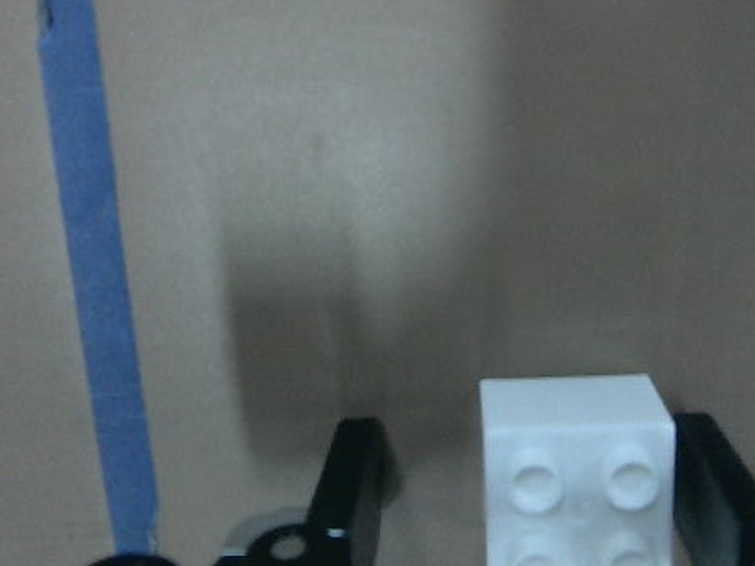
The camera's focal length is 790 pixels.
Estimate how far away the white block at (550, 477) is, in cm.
13.4
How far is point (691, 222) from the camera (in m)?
0.145
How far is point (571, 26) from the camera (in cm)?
13.8
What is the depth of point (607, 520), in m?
0.136
